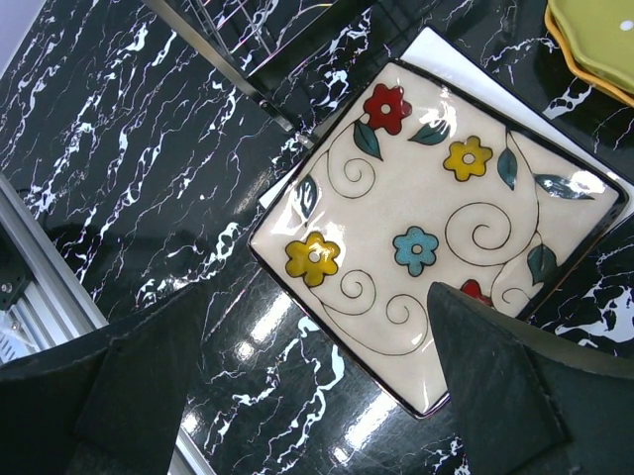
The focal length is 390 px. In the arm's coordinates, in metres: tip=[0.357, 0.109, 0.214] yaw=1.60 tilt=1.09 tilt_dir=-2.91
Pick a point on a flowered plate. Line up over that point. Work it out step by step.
Flowered plate: at (426, 188)
Going straight down, the gripper lands at: (396, 302)
Offset right in the picture ~ 0.028 m
Offset up in the picture ~ 0.088 m
Picture right, in the arm's axes = (cos(yaw), sin(yaw)) = (cos(1.60), sin(1.60)) = (-0.029, 1.000)
Picture up, in the arm's axes = (-sin(yaw), cos(yaw)) = (-1.000, -0.029)
Move = offset right * picture right + offset up * picture up = 0.028 * (-0.029, 1.000) + 0.088 * (-1.000, -0.029) = (-0.089, 0.025) m
Goal = tip + move = (0.357, 0.109) + (-0.089, 0.025) = (0.268, 0.134) m
Distance to move = sqrt((-0.089)**2 + 0.025**2) = 0.092 m
Lined up already (within 0.02 m)? 0.092 >= 0.02, so no
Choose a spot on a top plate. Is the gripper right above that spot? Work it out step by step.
Top plate: at (597, 29)
Going straight down, the gripper lands at: (396, 302)
Offset right in the picture ~ 0.154 m
Offset up in the picture ~ 0.192 m
Picture right, in the arm's axes = (cos(yaw), sin(yaw)) = (cos(1.60), sin(1.60)) = (-0.029, 1.000)
Picture up, in the arm's axes = (-sin(yaw), cos(yaw)) = (-1.000, -0.029)
Move = offset right * picture right + offset up * picture up = 0.154 * (-0.029, 1.000) + 0.192 * (-1.000, -0.029) = (-0.196, 0.148) m
Goal = tip + move = (0.357, 0.109) + (-0.196, 0.148) = (0.161, 0.257) m
Distance to move = sqrt((-0.196)**2 + 0.148**2) = 0.246 m
Lined up (within 0.02 m)? 0.246 >= 0.02, so no
